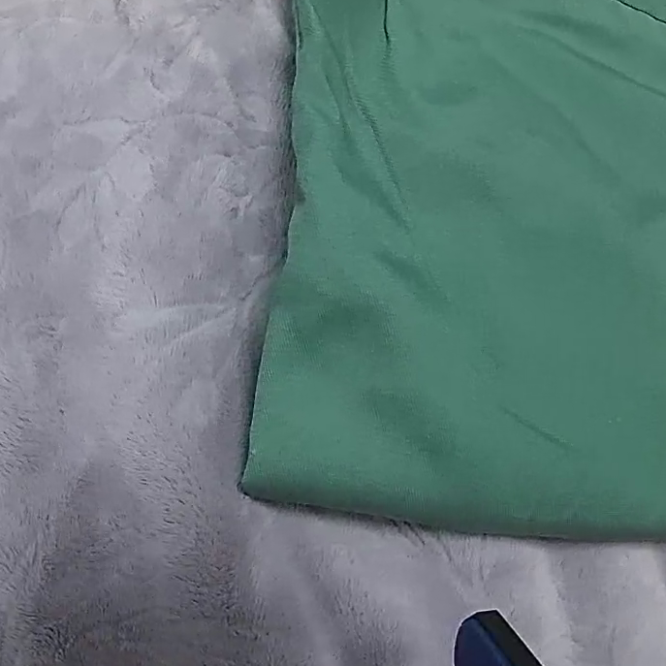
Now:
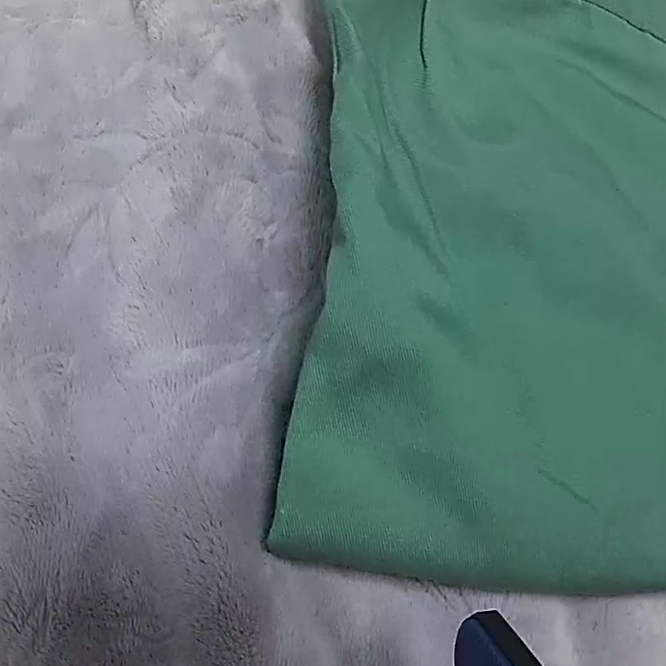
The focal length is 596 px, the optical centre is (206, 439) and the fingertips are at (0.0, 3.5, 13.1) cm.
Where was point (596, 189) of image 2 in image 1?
[563, 147]
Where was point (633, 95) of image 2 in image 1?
[604, 60]
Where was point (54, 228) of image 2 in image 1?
[45, 206]
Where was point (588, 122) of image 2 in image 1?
[556, 86]
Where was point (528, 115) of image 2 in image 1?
[493, 82]
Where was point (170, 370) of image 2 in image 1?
[150, 328]
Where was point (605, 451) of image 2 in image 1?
[576, 395]
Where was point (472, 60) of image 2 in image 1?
[436, 33]
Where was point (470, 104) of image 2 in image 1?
[434, 73]
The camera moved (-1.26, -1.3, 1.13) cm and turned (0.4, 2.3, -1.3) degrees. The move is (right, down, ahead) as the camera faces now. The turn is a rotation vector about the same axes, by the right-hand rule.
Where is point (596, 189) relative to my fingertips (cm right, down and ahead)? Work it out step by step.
Same point in image 1: (563, 147)
Lens distortion: too large to triangulate
Depth ≈ 16.4 cm
Right of the camera ≈ 13.8 cm
Down from the camera ≈ -8.9 cm
Offset = (right, down, depth) − fingertips = (13.8, -8.9, 16.4) − (0.0, 3.5, 13.1) = (13.8, -12.4, 3.3) cm
Between the fingers? no
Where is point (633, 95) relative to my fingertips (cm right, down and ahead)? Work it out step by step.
Same point in image 1: (604, 60)
Lens distortion: too large to triangulate
Depth ≈ 17.4 cm
Right of the camera ≈ 18.4 cm
Down from the camera ≈ -14.8 cm
Offset = (right, down, depth) − fingertips = (18.4, -14.8, 17.4) − (0.0, 3.5, 13.1) = (18.4, -18.3, 4.3) cm
Between the fingers? no
